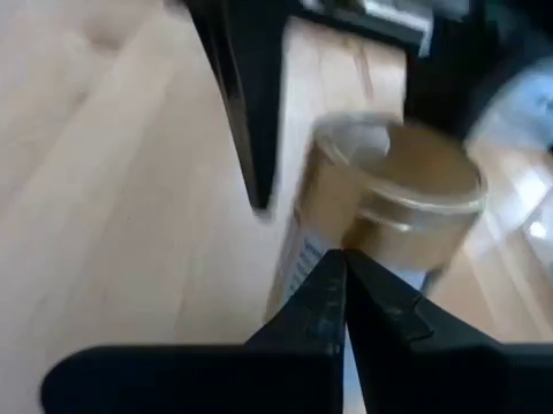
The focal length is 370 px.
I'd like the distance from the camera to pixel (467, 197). 100 mm
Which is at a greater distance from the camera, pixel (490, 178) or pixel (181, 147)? pixel (490, 178)
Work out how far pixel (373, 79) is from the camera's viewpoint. 445 mm
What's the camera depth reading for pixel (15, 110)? 257 mm
